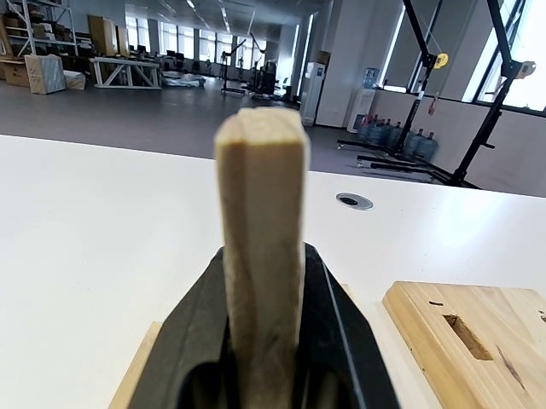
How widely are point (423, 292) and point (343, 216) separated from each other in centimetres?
16.6

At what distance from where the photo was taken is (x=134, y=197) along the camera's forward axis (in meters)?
0.314

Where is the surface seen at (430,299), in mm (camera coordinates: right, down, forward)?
(121, 59, 199)

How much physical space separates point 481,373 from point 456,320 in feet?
0.145

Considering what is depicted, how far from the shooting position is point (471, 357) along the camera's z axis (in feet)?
0.515

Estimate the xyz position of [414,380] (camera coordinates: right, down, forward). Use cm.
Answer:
(9.1, 10.2, 16.7)

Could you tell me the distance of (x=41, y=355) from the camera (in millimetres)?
145

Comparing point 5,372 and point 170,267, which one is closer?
point 5,372

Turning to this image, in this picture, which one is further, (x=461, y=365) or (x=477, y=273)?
(x=477, y=273)

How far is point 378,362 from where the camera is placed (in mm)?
53

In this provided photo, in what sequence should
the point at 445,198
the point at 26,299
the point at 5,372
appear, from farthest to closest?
the point at 445,198 → the point at 26,299 → the point at 5,372

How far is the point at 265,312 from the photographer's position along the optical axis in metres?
0.055

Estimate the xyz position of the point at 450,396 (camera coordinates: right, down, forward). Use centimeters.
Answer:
(10.2, 10.0, 14.8)

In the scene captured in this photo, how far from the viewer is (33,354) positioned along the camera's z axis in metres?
0.145

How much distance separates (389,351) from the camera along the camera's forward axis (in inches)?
7.23

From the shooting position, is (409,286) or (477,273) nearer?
(409,286)

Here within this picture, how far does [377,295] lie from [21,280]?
0.922ft

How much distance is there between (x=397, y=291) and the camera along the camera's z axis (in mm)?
212

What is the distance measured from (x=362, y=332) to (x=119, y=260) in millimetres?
219

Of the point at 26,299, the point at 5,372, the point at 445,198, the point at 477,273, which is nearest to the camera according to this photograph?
the point at 5,372

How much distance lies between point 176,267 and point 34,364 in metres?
0.103

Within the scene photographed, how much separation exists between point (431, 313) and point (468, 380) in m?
0.048

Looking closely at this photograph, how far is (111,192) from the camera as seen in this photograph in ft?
1.036
